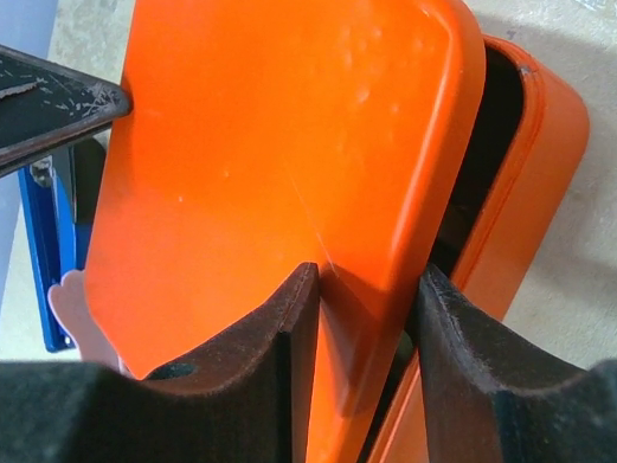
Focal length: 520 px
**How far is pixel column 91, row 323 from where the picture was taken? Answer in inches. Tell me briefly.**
Pixel column 91, row 323 is at a depth of 13.8 in.

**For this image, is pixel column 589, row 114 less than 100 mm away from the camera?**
no

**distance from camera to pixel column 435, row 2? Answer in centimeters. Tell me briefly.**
Looking through the camera, pixel column 435, row 2 is about 11.7 cm away.

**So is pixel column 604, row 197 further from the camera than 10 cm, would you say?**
yes

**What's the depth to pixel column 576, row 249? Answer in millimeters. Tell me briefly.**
The camera sees pixel column 576, row 249 at a depth of 174 mm.

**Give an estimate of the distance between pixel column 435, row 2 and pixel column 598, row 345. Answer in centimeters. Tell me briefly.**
From pixel column 435, row 2 to pixel column 598, row 345 it is 12.9 cm.

